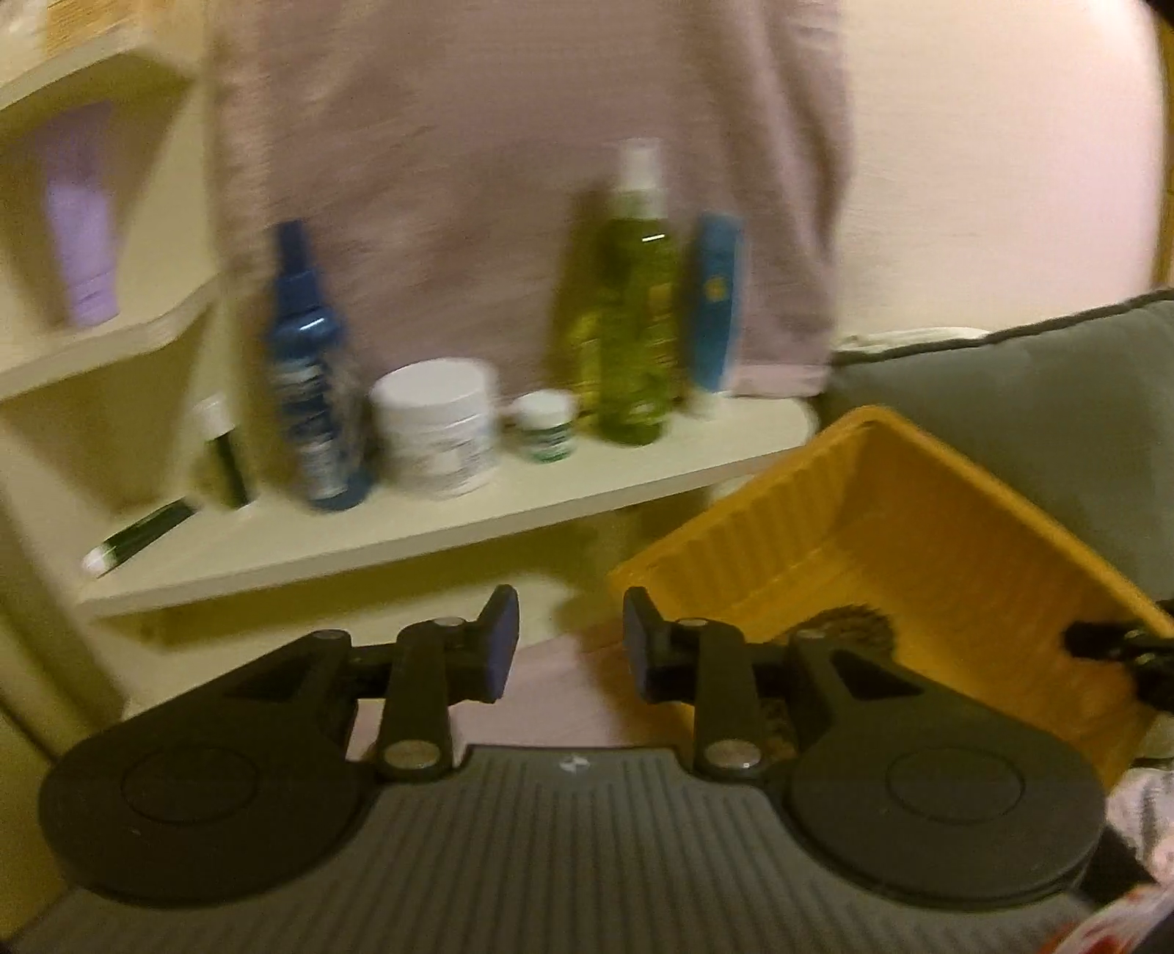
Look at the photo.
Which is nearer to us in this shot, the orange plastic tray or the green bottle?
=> The green bottle is closest.
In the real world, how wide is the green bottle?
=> Maybe 1.7 inches.
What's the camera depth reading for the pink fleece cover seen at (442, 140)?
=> Roughly 9.6 inches.
